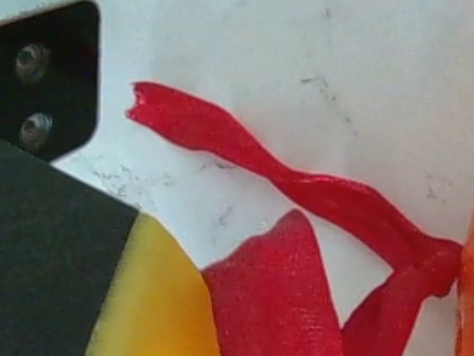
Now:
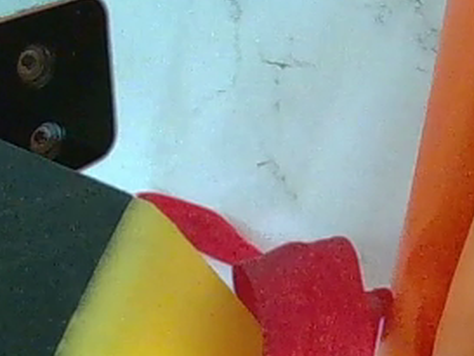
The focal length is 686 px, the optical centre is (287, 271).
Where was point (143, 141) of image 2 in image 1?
[158, 49]
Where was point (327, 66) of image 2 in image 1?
out of view
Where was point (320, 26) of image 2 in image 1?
out of view
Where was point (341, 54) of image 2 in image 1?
out of view
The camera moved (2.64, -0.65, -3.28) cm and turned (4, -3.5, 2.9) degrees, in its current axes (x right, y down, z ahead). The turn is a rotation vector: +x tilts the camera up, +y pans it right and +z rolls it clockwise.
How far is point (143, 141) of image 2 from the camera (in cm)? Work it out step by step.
Match in image 1: (158, 49)
Lens distortion: small
Corrected for the turn = (158, 49) rotated by (-4, 3.5, -2.9) degrees = (193, 108)
Parallax in x = 193 − 143 = 50 px
Pixels from centre = 193 − 287 = -94 px
Depth = (focal length × move right − pixels from centre × move ahead) / parallax = (686 × 2.64 − (-94) × (-3.28)) / 50 = (1811.04 − 308.32) / 50 = 1502.72 / 50 = 30.1 cm
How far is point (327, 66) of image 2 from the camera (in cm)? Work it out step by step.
Match in image 1: out of view, so can't triangulate
Depth by eye ≈ 24.8 cm
